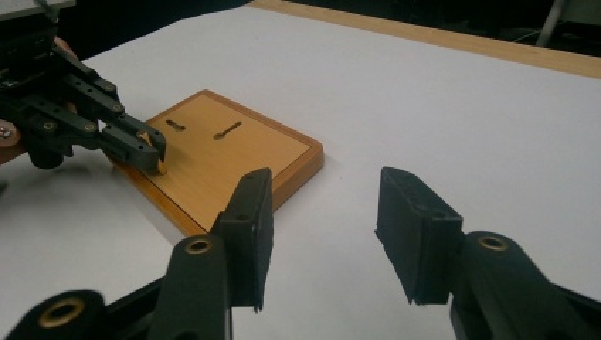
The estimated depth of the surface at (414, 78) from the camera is 34.2 cm.
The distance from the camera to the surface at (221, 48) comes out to 45.3 cm.
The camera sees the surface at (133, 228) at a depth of 23.4 cm.
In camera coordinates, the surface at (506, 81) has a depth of 32.0 cm.
